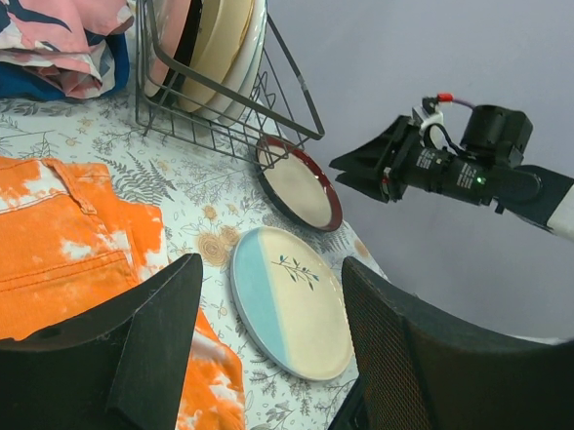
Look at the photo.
Query: What distance is pixel <532, 106> from the camera at?
Result: From where the picture was taken, pixel <532, 106> is about 61.2 centimetres away.
Query: Which is farther out, pixel <142, 279> or pixel <61, 253>?
Result: Comparing pixel <142, 279> with pixel <61, 253>, the object at greater depth is pixel <142, 279>.
Query: Pixel <296, 334> — depth?
Result: Measured from the camera, pixel <296, 334> is 45.1 centimetres away.
Query: What distance is pixel <94, 221> from the camera at?
Result: The camera sees pixel <94, 221> at a depth of 30.0 centimetres.
